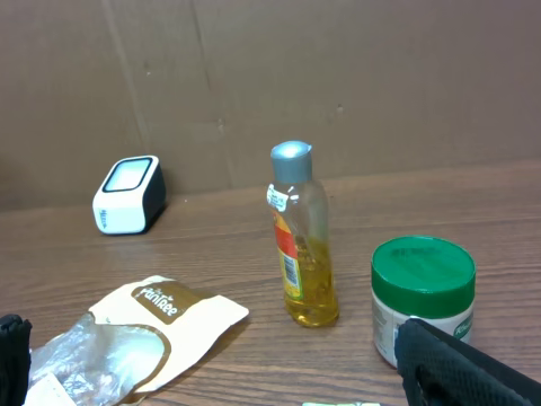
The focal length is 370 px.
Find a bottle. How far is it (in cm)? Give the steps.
Position in the image: (296, 193)
Endpoints: (276, 238), (327, 229)
Span in the image = √((327 − 276)² + (238 − 229)²) = 52 px
True span ≈ 4.3 cm
Distance from the camera = focal length × true span ÷ span in the image = 370 × 4.3 ÷ 52 = 30.6 cm
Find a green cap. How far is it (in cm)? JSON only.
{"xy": [422, 265], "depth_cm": 25.3}
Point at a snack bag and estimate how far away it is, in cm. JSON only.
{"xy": [149, 331], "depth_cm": 34.3}
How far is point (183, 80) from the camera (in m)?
0.598
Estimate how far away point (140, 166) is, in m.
0.609
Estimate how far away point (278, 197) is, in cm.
29.2
